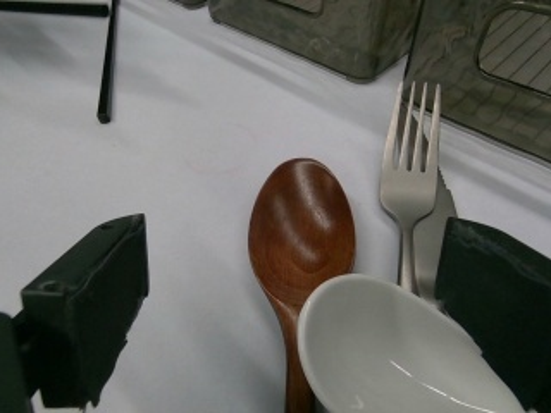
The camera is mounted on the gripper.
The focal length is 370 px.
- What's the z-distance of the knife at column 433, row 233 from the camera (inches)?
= 6.0
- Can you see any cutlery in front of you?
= Yes, there is cutlery lying on the white surface.
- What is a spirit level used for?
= A spirit level is used to check whether a surface is perfectly horizontal or vertical.
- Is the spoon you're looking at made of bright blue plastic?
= No, the spoon is brown and looks wooden.
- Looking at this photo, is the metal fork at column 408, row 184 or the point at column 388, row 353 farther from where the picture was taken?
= metal fork
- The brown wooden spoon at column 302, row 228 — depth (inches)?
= 5.6
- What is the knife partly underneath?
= The fork.
